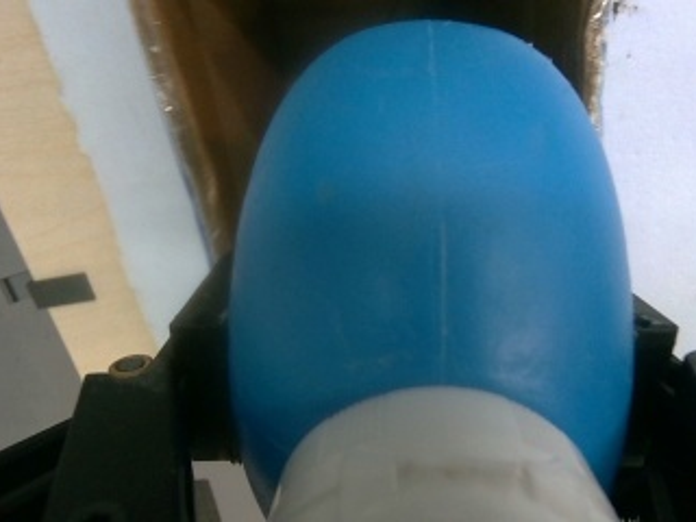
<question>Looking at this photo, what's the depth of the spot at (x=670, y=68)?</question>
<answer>Approximately 9.9 inches.</answer>
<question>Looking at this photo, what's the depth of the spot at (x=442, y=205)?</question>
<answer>Approximately 2.5 inches.</answer>
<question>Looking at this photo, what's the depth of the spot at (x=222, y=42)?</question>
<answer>Approximately 5.8 inches.</answer>
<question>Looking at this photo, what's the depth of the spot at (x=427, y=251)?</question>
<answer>Approximately 2.5 inches.</answer>
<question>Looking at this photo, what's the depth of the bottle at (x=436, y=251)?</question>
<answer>Approximately 2.5 inches.</answer>
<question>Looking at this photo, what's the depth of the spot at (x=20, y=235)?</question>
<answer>Approximately 12.5 inches.</answer>
